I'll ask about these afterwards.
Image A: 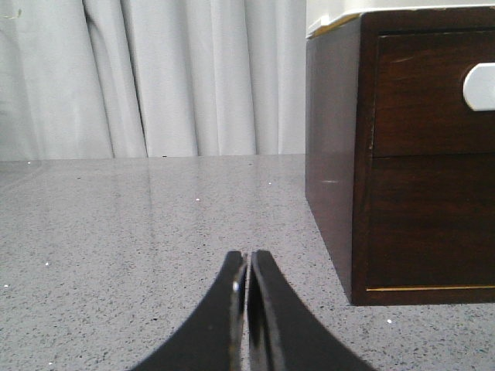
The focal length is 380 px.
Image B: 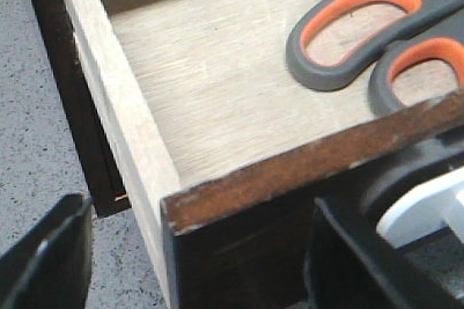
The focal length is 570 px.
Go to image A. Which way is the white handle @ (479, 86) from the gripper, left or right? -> right
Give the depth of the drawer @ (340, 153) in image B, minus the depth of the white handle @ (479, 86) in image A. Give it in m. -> -0.131
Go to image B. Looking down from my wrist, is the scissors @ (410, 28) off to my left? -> No.
